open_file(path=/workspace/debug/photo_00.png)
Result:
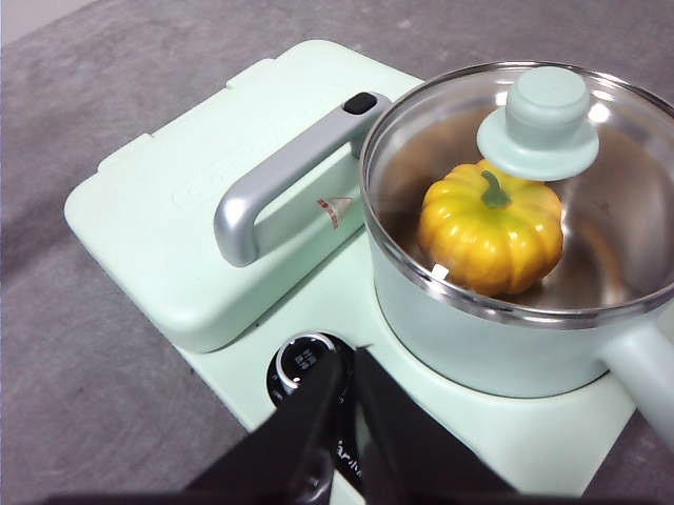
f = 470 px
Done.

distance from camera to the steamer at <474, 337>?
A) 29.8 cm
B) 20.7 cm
B
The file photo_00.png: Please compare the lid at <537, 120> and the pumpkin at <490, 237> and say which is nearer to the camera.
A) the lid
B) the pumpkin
A
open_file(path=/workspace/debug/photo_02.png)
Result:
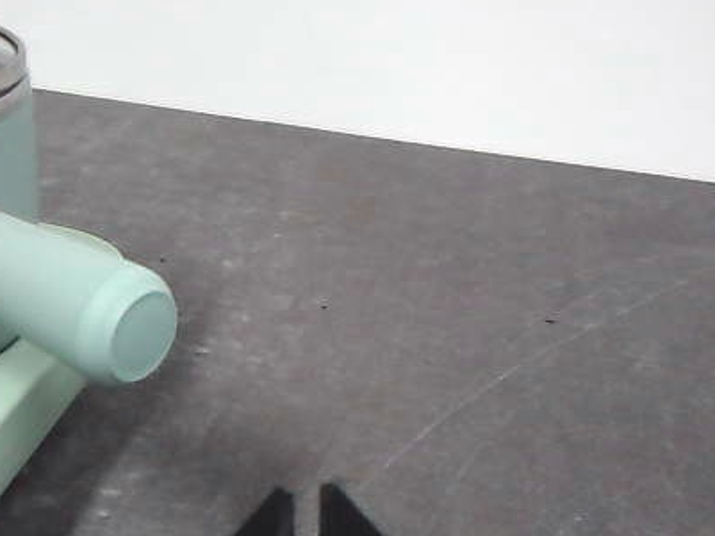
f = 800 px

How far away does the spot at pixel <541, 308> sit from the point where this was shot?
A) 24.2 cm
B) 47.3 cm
B
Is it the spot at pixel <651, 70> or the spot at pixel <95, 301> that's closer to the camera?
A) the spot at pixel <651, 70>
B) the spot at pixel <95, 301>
B
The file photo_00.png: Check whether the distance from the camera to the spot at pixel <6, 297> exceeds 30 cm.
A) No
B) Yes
B
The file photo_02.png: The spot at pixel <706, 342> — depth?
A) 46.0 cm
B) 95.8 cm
A
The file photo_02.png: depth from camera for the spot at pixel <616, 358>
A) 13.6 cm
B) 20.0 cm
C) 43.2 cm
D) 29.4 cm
C
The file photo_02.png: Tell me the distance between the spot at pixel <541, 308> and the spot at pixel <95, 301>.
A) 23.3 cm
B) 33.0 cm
B
